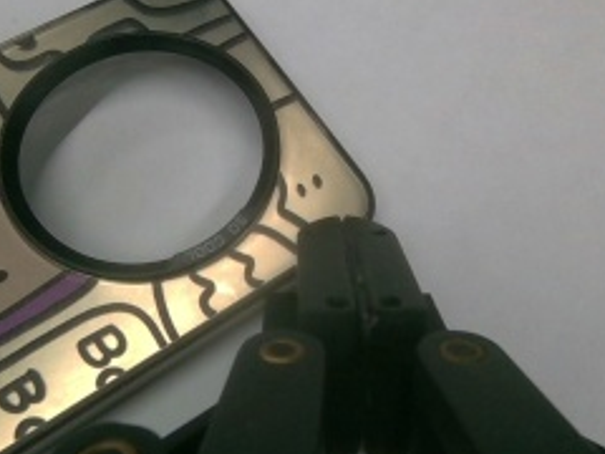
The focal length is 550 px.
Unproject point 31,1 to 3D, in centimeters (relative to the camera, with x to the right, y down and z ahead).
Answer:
(-7.0, -5.8, 13.9)

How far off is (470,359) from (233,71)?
9.2 cm

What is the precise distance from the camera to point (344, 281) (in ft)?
0.267

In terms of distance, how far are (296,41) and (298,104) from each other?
22 mm

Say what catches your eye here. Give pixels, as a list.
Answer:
- black ring (137, 155)

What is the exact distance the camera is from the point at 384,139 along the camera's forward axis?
0.132 meters

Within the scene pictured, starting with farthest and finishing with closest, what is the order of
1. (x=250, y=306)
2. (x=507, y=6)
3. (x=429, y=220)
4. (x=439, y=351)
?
(x=507, y=6), (x=429, y=220), (x=250, y=306), (x=439, y=351)

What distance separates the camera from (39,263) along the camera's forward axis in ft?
0.355

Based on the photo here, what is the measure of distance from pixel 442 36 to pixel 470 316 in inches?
2.88

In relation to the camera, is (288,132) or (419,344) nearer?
(419,344)

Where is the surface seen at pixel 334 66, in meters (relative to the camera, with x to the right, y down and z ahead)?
(0.008, -0.040, 0.138)

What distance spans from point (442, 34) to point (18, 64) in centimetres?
10.5

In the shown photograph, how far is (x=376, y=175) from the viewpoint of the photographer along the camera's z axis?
0.422ft

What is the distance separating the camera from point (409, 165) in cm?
13.0

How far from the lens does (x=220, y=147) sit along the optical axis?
5.07 inches

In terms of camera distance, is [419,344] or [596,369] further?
[596,369]

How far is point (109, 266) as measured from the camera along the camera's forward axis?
0.361 feet

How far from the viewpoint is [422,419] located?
0.070 meters
